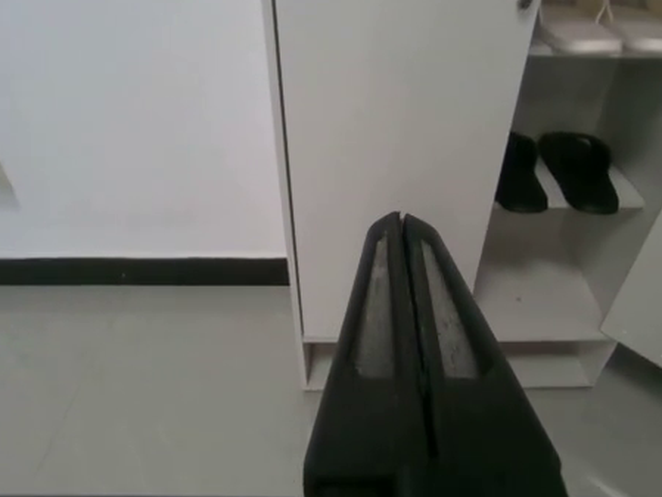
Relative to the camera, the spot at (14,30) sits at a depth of 69.0 cm.
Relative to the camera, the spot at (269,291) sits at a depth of 93.0 cm.
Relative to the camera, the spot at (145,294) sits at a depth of 94.3 cm.
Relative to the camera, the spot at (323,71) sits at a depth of 43.9 cm.
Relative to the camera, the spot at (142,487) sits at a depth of 68.3 cm.
